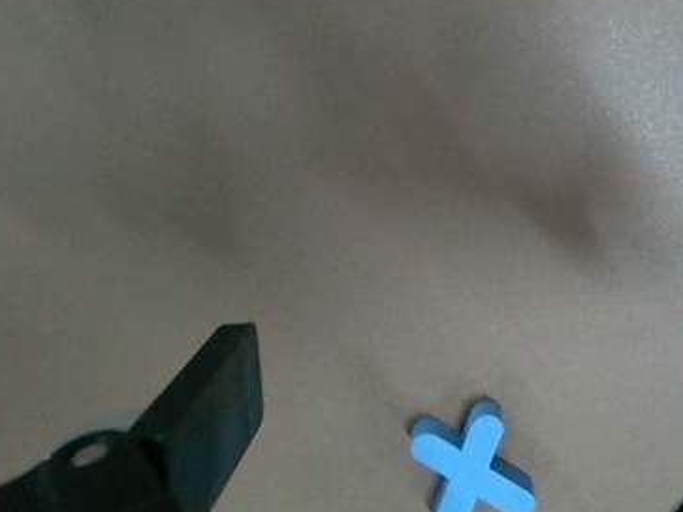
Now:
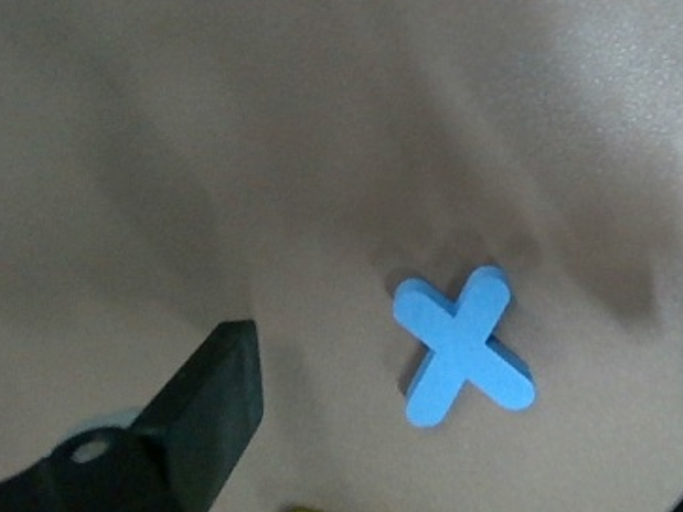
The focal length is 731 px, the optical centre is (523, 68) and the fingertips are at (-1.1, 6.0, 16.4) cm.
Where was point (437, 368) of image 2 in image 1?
[453, 491]
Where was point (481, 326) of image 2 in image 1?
[485, 453]
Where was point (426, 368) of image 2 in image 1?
[444, 492]
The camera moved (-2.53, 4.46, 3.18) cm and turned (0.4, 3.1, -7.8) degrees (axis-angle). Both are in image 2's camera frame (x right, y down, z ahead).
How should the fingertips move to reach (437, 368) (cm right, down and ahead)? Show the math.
Match in image 1: (453, 491)
Lens distortion: small
Without the rotation = (453, 491) rotated by (-0.4, -3.1, 7.8) degrees = (355, 485)
Parallax in y = 485 - 368 = 117 px
Pixels from centre = 485 - 68 = 417 px
Depth = (focal length * move down - pixels from centre * move ahead) / parallax = (731 * 4.46 - 417 * 3.18) / 117 = (3260.26 - 1326.06) / 117 = 1934.2 / 117 = 16.5 cm
Right of the camera = (x - centre x) * depth / focal length = (437 - 523) * 16.5 / 731 = -1.9 cm
Down from the camera = (y - centre y) * depth / focal length = (368 - 68) * 16.5 / 731 = 6.8 cm
Offset = (right, down, depth) - fingertips = (-1.9, 6.8, 16.5) - (-1.1, 6.0, 16.4) = (-0.8, 0.8, 0.1) cm
Would the fingertips close on that exact spot? yes
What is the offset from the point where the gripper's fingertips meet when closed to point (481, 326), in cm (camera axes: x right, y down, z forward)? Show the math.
Match in image 1: (485, 453)
Lens distortion: small
Without the rotation = (485, 453) rotated by (-0.4, -3.1, 7.8) degrees = (392, 450)
Parallax in y = 450 - 326 = 124 px
Pixels from centre = 450 - 68 = 382 px
Depth = (focal length * move down - pixels from centre * move ahead) / parallax = (731 * 4.46 - 382 * 3.18) / 124 = (3260.26 - 1214.76) / 124 = 2045.5 / 124 = 16.5 cm
Right of the camera = (x - centre x) * depth / focal length = (481 - 523) * 16.5 / 731 = -0.9 cm
Down from the camera = (y - centre y) * depth / focal length = (326 - 68) * 16.5 / 731 = 5.8 cm
Offset = (right, down, depth) - fingertips = (-0.9, 5.8, 16.5) - (-1.1, 6.0, 16.4) = (0.2, -0.2, 0.1) cm
Would the fingertips close on that exact spot? yes
